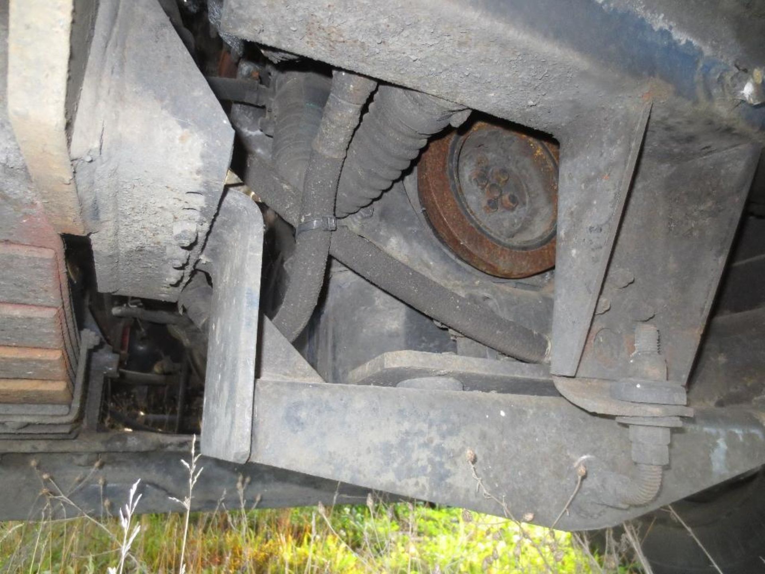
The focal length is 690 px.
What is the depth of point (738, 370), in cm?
89.7
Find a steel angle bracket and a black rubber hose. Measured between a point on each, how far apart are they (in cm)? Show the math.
Steel angle bracket: pixel (591, 221), depth ≈ 62.3 cm
Black rubber hose: pixel (405, 276), depth ≈ 73.5 cm
Offset across the image ≈ 17.2 cm
Depth offset = 73.5 - 62.3 = 11.2 cm
Distance = √(offset across the image² + depth offset²) = √(17.2² + 11.2²) = 20.5 cm
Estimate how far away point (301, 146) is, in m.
0.801
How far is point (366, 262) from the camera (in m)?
0.734
